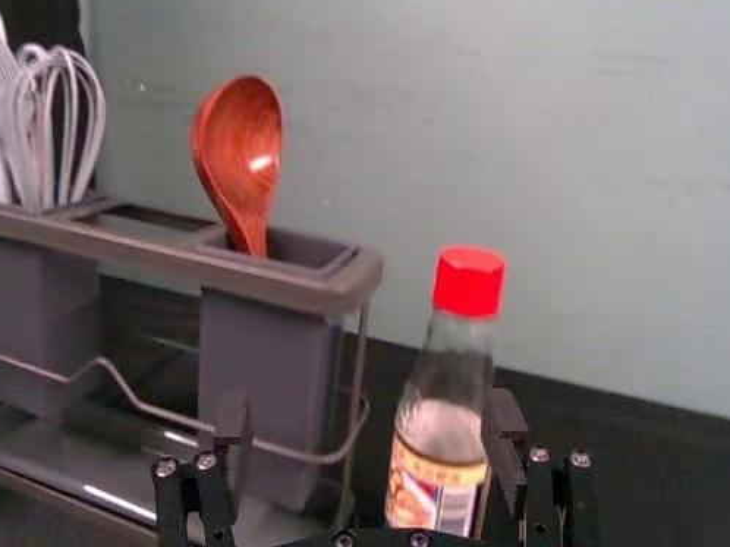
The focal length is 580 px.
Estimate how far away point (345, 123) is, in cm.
82.2
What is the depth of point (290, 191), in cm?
87.1
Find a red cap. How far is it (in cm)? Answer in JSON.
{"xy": [469, 270], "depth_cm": 23.5}
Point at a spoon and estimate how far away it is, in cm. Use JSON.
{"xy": [238, 122], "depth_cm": 28.3}
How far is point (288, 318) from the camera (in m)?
0.244
